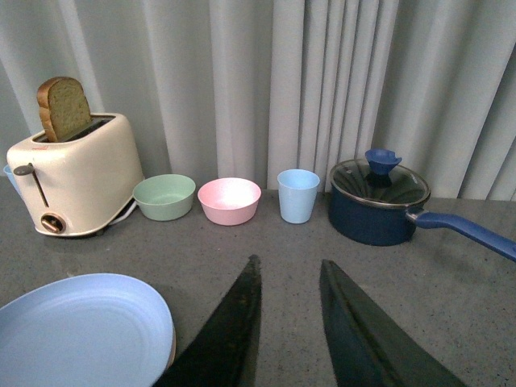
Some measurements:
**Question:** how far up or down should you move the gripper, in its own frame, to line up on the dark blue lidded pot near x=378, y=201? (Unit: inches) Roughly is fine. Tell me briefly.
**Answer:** It's 7 in down in the gripper's frame.

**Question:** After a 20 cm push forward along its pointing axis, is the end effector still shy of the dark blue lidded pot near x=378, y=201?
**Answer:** yep

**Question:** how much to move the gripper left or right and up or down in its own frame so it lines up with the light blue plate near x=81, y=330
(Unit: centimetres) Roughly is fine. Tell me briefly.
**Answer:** The gripper should go 22 cm left and 26 cm down.

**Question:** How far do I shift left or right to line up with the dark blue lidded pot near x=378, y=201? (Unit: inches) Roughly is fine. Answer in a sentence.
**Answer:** Relative to the jaws, the side-to-side position of the dark blue lidded pot near x=378, y=201 is 7 in right.

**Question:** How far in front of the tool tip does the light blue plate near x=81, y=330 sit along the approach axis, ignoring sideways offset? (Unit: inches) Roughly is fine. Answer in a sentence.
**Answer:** The axial distance from the jaws to the light blue plate near x=81, y=330 is 7 in.

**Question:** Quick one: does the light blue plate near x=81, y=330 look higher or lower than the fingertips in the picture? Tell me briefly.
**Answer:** The light blue plate near x=81, y=330 is lower in the picture.

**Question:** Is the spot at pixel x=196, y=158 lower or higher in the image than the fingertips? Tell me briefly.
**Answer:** In the image, the spot at pixel x=196, y=158 appears higher than the fingertips.

